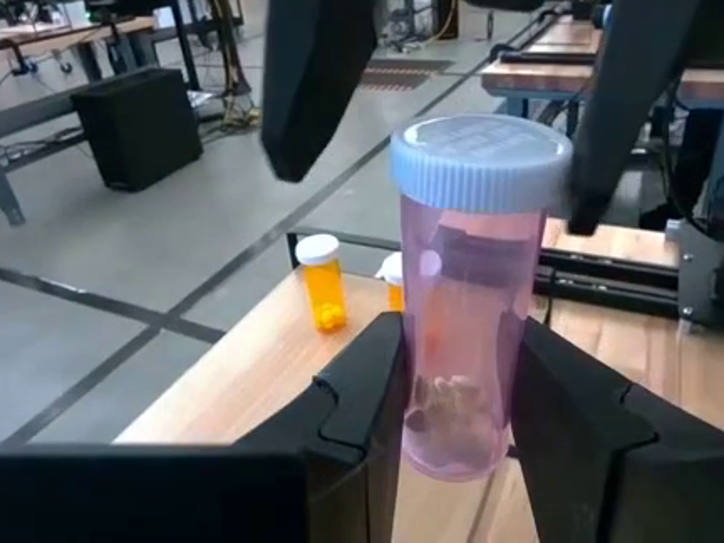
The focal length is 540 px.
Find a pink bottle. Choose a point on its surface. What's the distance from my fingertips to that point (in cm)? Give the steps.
Where the fingertips would meet: at (464, 340), depth ~ 11.0 cm
Pink bottle: at (480, 165), depth ~ 7.5 cm
Ahead = object depth - fingertip depth = 7.5 - 11.0 = -3.5 cm
Right of the fingertips ~ -0.1 cm
Down from the fingertips ~ -3.0 cm
Distance = sqrt(ahead**2 + right**2 + down**2) = sqrt((-3.5)**2 + (-0.1)**2 + (-3.0)**2) = 4.6 cm
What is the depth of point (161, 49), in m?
4.074
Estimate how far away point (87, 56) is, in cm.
330.4
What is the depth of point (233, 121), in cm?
378.1
